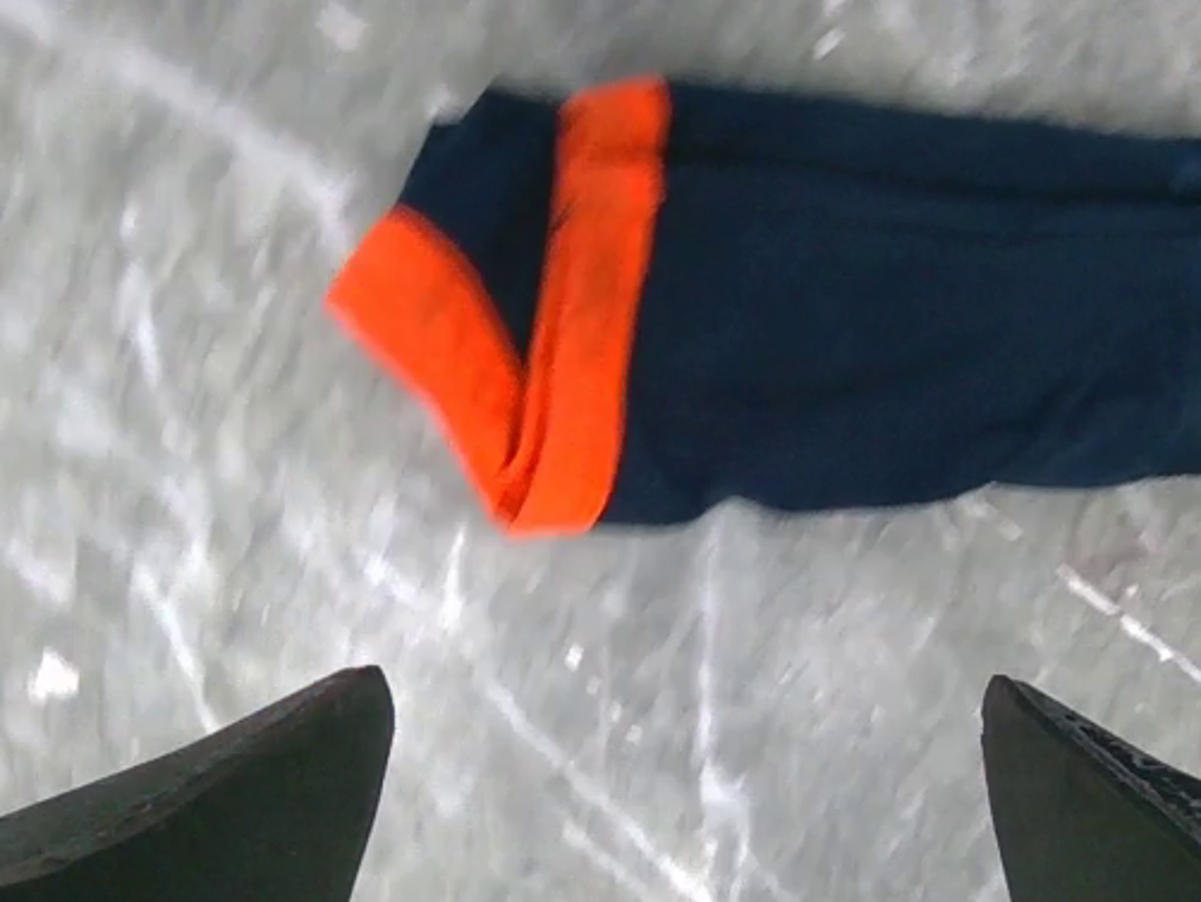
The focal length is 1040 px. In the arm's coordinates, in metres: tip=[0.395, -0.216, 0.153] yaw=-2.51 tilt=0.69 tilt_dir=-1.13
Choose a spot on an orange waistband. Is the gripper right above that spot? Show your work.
Orange waistband: pixel (527, 412)
Where the gripper would land: (627, 535)
Gap right in the picture ≈ -0.025 m
Gap up in the picture ≈ 0.034 m
Picture right, in the arm's axes = (cos(yaw), sin(yaw)) = (cos(-2.51), sin(-2.51)) = (-0.807, -0.590)
Picture up, in the arm's axes = (-sin(yaw), cos(yaw)) = (0.590, -0.807)
Move = gap right · picture right + gap up · picture up = -0.025 · (-0.807, -0.590) + 0.034 · (0.590, -0.807) = (0.040, -0.013) m
New position = tip + move = (0.395, -0.216) + (0.040, -0.013) = (0.435, -0.229) m
Length of the move = √(0.040² + (-0.013)²) = 0.042 m
Lined up (within 0.02 m)? 0.042 ≥ 0.02, so no
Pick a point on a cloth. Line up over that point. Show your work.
Cloth: pixel (793, 305)
Where the gripper would land: (627, 535)
Gap right in the picture ≈ 0.040 m
Gap up in the picture ≈ 0.060 m
Picture right, in the arm's axes = (cos(yaw), sin(yaw)) = (cos(-2.51), sin(-2.51)) = (-0.807, -0.590)
Picture up, in the arm's axes = (-sin(yaw), cos(yaw)) = (0.590, -0.807)
Move = gap right · picture right + gap up · picture up = 0.040 · (-0.807, -0.590) + 0.060 · (0.590, -0.807) = (0.003, -0.072) m
New position = tip + move = (0.395, -0.216) + (0.003, -0.072) = (0.398, -0.288) m
Length of the move = √(0.003² + (-0.072)²) = 0.072 m
Already lined up (within 0.02 m)? 0.072 ≥ 0.02, so no
